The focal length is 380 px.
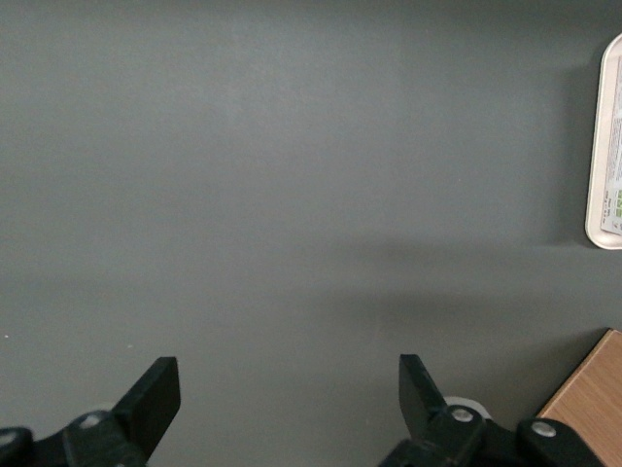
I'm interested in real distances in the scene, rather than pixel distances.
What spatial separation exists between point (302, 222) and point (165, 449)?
451 millimetres

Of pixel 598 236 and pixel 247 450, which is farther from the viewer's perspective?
pixel 247 450

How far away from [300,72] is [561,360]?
0.538 meters

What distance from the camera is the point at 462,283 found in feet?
1.714

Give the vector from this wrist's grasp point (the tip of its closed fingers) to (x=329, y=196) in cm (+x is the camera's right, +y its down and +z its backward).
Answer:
(3.4, -11.0, -34.6)

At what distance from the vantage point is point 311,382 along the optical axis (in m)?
0.574

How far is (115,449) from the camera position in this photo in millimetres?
86

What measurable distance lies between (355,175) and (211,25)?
0.263 metres

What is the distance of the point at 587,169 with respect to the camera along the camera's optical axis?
1.569 ft

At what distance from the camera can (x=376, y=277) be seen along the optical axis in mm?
529

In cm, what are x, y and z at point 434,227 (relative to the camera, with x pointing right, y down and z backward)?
(16.3, -1.5, -50.8)

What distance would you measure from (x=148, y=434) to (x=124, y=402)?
1.5 cm

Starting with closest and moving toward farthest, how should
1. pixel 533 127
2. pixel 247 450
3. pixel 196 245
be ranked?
pixel 533 127
pixel 196 245
pixel 247 450

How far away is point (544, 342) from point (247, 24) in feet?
1.931

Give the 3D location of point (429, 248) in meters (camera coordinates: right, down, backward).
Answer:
(0.158, 0.014, -0.515)

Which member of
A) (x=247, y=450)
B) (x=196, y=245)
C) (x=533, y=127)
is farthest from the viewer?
(x=247, y=450)

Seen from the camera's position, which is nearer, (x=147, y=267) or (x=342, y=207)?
(x=342, y=207)

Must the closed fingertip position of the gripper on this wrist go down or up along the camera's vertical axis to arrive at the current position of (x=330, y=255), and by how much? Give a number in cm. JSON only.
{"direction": "up", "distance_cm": 2.9}

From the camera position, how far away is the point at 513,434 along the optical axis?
0.334ft

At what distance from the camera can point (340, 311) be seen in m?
0.545

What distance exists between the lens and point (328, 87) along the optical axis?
47.9 cm

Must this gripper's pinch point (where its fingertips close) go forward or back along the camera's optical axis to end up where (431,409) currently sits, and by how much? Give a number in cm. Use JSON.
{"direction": "back", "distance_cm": 5.3}

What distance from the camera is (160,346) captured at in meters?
0.581

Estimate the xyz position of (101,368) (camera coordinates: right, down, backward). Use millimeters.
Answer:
(-339, 207, -597)

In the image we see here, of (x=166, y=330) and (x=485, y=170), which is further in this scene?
(x=166, y=330)

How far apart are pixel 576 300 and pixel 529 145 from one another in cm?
22.5

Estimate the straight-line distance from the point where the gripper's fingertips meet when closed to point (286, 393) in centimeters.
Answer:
45.9
